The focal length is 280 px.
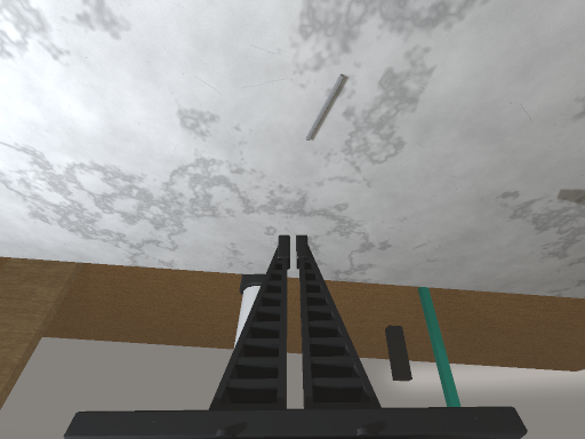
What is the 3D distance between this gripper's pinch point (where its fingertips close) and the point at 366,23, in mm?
179

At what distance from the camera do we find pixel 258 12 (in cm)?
20.9

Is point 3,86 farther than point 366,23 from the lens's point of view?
Yes

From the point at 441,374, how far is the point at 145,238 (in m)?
2.226

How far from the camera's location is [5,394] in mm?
1576

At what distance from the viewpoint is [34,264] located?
2.024 meters

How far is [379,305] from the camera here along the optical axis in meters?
2.720

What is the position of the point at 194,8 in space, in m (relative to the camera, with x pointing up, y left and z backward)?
(0.155, 0.072, -0.209)

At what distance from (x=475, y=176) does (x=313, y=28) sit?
23.9cm

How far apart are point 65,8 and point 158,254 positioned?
35.6cm

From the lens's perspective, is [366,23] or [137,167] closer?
[366,23]

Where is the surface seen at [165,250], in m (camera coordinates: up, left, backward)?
(-0.053, 0.214, -0.478)

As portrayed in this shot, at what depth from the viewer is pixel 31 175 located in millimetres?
352

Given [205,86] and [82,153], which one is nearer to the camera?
[205,86]

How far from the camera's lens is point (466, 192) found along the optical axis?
342 millimetres

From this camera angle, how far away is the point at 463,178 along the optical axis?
12.82 inches

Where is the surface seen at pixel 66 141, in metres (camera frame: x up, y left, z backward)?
(0.085, 0.245, -0.309)

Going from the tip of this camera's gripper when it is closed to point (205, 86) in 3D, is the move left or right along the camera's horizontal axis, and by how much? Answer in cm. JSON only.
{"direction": "left", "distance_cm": 7.8}

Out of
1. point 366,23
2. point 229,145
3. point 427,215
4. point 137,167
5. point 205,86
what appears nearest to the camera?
point 366,23

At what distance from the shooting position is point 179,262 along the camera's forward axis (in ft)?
1.661

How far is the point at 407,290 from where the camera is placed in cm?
244.7

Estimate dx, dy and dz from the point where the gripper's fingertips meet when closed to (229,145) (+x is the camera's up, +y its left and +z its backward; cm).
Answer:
(8.9, 6.8, -16.1)

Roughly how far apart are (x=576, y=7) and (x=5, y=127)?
1.679ft

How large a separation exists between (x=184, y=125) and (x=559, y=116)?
35.5cm

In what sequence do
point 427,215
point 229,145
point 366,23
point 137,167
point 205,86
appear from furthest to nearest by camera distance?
point 427,215 > point 137,167 > point 229,145 > point 205,86 > point 366,23

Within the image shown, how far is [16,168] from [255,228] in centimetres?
29.8
